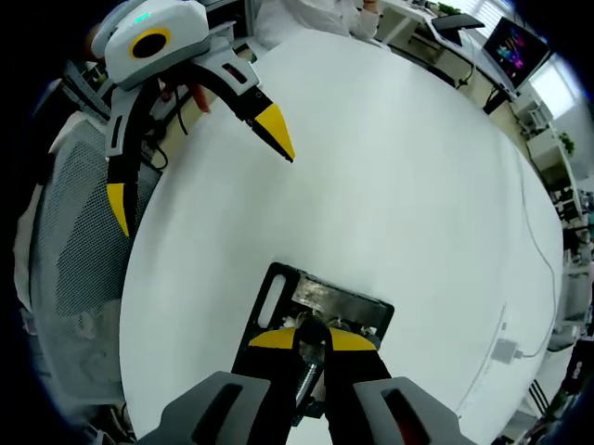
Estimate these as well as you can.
How far does the camera sit from the dark round rubber stopper near [311, 332]? (in centimetres) 11.3
Please tell me the depth of the spot at [393, 227] as seen from the camera. (in centimetres) 20.2
Quick one: the spot at [142, 253] nearer the lens than the spot at [347, 339]? no
I'm wondering how far the dark round rubber stopper near [311, 332] is from the spot at [310, 116]. (in centimetres) 23.7
I'd like to know the distance between the spot at [234, 172] and the spot at [393, 227]. (in centimetres) 18.5
If I'm looking through this camera, how far away is the spot at [234, 172]? (in centimetres) 20.0
What's the z-distance of the spot at [234, 116] from the camera? (in centimetres) 21.3
For the log: distance between the spot at [234, 116] and the spot at [347, 339]? (in centimetres) 27.1
